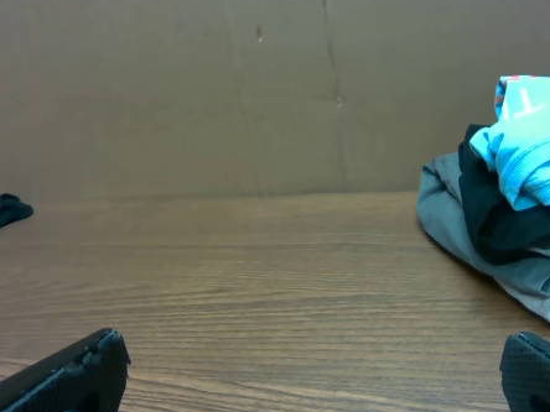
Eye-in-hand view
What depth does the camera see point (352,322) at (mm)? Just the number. 371
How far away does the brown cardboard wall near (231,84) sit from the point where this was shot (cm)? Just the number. 62.9
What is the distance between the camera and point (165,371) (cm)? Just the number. 35.9
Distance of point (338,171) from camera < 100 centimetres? yes
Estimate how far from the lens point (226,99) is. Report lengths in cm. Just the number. 64.1
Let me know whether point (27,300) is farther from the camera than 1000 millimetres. no
